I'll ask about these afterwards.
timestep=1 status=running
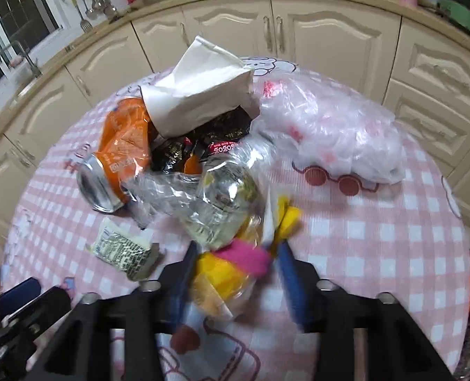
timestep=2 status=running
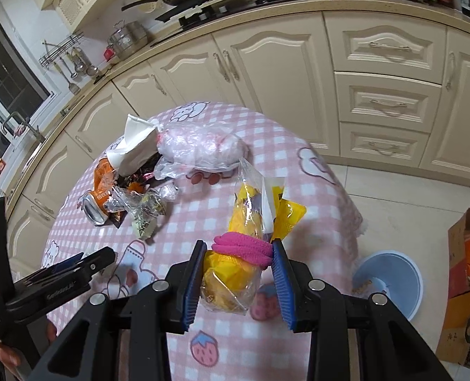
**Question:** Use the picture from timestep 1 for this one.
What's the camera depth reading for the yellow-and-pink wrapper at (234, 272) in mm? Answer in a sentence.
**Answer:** The range from the camera to the yellow-and-pink wrapper at (234, 272) is 97 mm.

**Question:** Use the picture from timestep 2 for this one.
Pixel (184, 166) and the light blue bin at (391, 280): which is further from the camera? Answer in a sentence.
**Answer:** Checking pixel (184, 166) against the light blue bin at (391, 280), the farther from the camera turns out to be the light blue bin at (391, 280).

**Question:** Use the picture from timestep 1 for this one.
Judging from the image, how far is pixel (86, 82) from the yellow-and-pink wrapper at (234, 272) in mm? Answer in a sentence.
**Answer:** Pixel (86, 82) and the yellow-and-pink wrapper at (234, 272) are 1155 mm apart.

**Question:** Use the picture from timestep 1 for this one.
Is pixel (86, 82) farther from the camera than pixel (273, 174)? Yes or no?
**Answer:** yes

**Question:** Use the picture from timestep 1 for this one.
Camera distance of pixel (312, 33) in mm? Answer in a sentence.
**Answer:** From the lens, pixel (312, 33) is about 515 mm away.

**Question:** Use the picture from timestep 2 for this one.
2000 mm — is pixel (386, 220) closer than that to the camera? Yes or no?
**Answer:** yes

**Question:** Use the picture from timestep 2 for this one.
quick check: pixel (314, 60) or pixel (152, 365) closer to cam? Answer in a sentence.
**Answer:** Measured from the camera, the closer of pixel (314, 60) and pixel (152, 365) is pixel (152, 365).

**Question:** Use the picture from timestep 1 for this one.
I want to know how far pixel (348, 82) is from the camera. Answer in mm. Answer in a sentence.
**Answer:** Pixel (348, 82) is at a depth of 592 mm.

